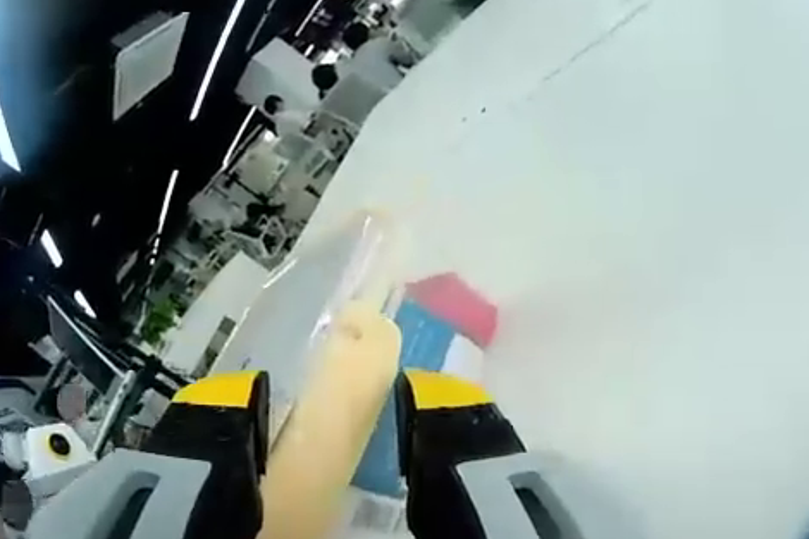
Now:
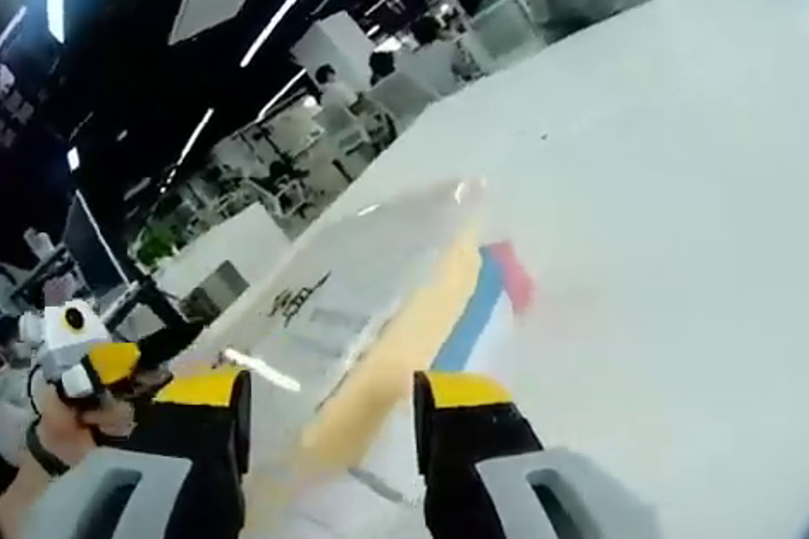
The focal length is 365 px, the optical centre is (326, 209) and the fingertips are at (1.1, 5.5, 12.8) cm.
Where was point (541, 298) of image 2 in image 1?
[503, 325]
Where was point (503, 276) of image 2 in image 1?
[454, 314]
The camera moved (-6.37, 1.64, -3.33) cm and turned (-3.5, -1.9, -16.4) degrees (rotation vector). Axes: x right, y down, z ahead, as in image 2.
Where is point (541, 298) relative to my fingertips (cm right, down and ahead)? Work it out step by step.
In image 1: (503, 325)
Lens distortion: too large to triangulate
Estimated depth ≈ 21.3 cm
Right of the camera ≈ 14.7 cm
Down from the camera ≈ 6.1 cm
From the fingertips = (right, down, depth) − fingertips = (14.7, 6.1, 21.3) − (1.1, 5.5, 12.8) = (13.6, 0.6, 8.5) cm
Is that point where the fingertips would close? no
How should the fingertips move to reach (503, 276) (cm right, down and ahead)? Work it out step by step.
In image 1: (454, 314)
Lens distortion: too large to triangulate
Estimated depth ≈ 18.8 cm
Right of the camera ≈ 10.1 cm
Down from the camera ≈ 3.8 cm
From the fingertips = (right, down, depth) − fingertips = (10.1, 3.8, 18.8) − (1.1, 5.5, 12.8) = (9.0, -1.7, 6.0) cm
Is that point where the fingertips would close? no
